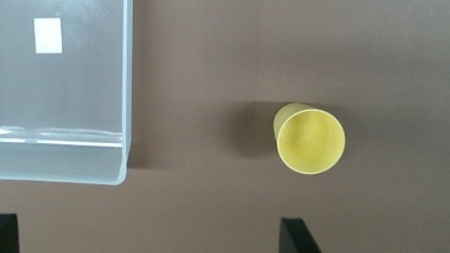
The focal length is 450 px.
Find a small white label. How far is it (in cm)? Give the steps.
Location: (48, 29)
Opposite edges: (47, 19), (49, 53)
Size in the image = √((49 − 47)² + (53 − 19)²) = 34 px
Physical size ≈ 4.5 cm
Depth = focal length × physical size / size in the image = 450 × 4.5 / 34 = 59.6 cm
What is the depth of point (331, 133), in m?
0.532
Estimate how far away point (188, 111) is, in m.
0.588
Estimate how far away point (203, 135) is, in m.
0.592
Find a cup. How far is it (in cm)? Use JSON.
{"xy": [309, 135], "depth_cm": 57.5}
